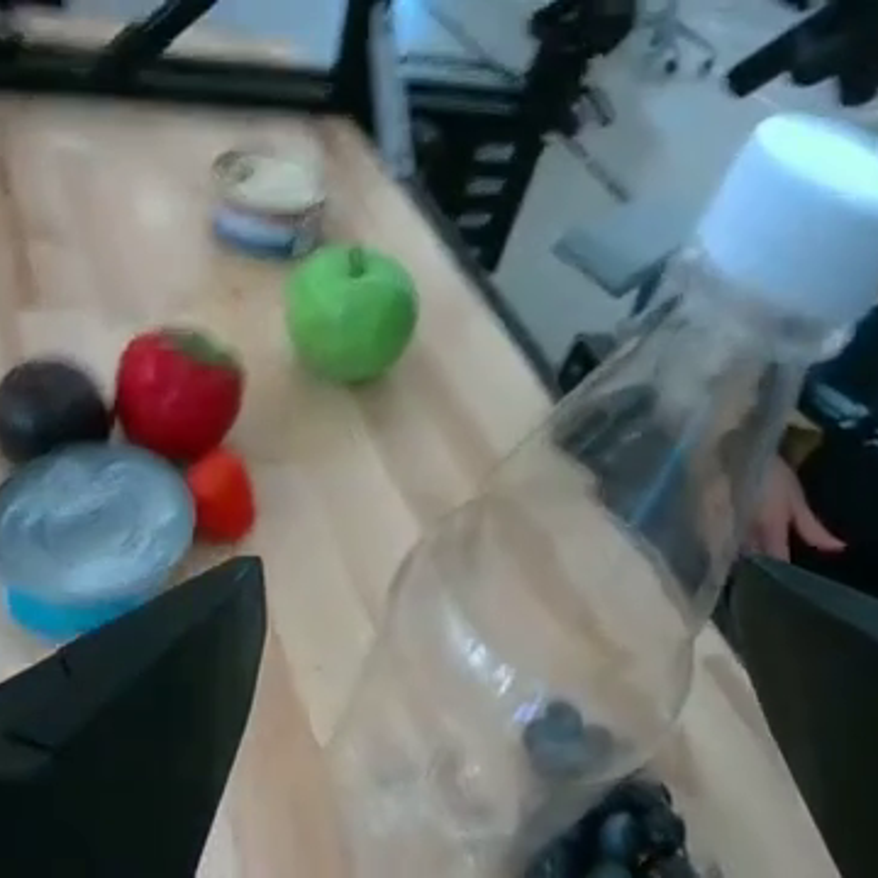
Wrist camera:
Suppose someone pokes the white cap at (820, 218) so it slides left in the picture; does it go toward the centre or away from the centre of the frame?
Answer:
Toward the centre.
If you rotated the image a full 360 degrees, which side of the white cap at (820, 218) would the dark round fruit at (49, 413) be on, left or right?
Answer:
Left.
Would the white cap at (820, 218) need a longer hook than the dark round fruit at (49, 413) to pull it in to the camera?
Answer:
No.
